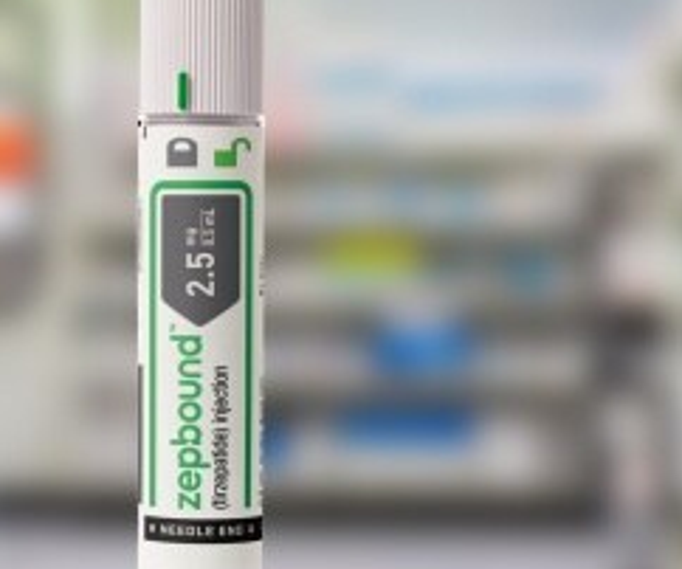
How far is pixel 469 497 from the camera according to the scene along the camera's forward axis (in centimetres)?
902

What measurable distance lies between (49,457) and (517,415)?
222 centimetres

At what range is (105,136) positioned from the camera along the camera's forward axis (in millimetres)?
8987

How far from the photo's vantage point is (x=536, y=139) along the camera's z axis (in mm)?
9381

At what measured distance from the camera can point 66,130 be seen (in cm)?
919

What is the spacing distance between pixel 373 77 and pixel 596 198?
1199 mm

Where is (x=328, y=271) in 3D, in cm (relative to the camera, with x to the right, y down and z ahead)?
(-6, -6, 924)

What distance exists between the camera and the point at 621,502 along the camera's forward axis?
697 cm

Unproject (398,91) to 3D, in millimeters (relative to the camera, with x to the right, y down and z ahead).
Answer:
(277, -931, 9466)

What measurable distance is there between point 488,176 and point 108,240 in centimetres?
189

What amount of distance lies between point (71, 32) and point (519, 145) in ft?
7.93

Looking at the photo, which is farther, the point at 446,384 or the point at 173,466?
the point at 446,384

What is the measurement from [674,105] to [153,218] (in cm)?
496

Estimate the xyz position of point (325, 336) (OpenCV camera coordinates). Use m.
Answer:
(-0.07, 0.25, 9.30)

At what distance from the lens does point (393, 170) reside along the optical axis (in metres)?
9.50

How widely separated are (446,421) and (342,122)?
1.49 meters

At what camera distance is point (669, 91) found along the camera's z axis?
215 inches

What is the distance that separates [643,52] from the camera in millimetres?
9566

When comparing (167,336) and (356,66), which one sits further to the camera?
(356,66)

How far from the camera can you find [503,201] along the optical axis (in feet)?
30.2

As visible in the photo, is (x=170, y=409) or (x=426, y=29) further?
(x=426, y=29)
